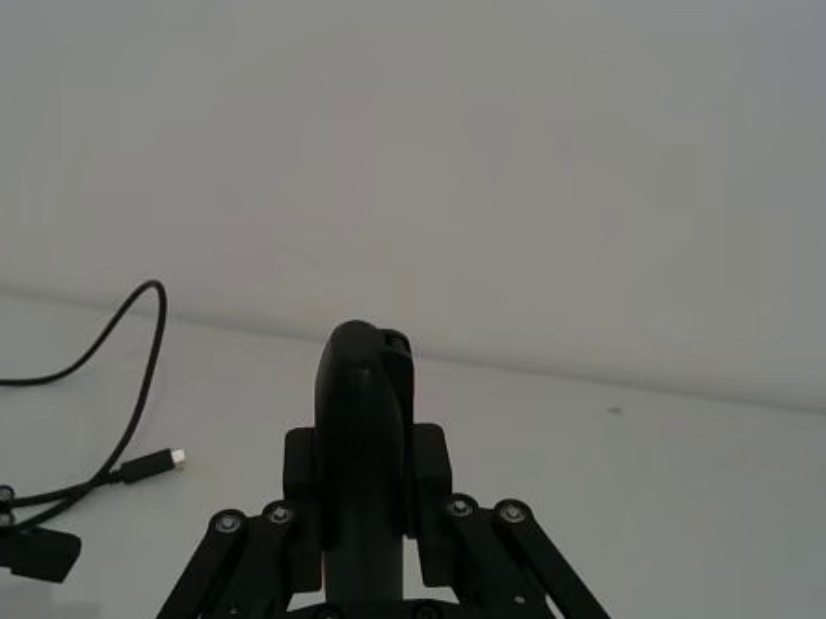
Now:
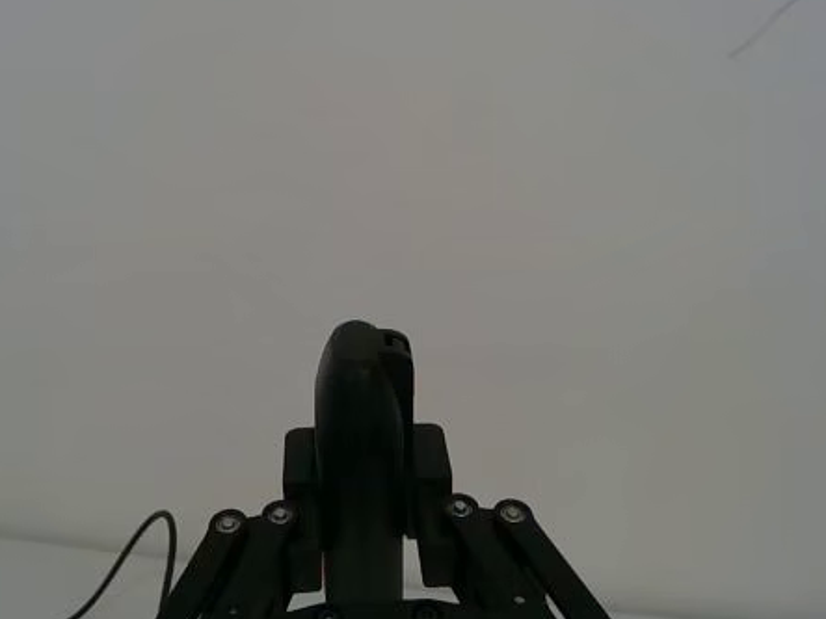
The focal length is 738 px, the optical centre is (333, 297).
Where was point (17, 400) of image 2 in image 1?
[8, 157]
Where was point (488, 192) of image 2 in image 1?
out of view
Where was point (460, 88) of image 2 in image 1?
out of view
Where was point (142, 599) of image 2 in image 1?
[131, 358]
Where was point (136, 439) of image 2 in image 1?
[131, 204]
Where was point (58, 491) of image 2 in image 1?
[49, 255]
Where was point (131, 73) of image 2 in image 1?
out of view
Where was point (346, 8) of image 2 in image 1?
out of view
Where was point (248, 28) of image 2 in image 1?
out of view
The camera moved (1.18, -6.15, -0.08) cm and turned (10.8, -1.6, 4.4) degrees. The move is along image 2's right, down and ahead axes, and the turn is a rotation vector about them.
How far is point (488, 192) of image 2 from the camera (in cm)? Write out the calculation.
Same point in image 1: out of view, so can't triangulate
Depth ≈ 43.3 cm
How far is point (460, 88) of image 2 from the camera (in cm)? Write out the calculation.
Same point in image 1: out of view, so can't triangulate
Depth ≈ 41.6 cm
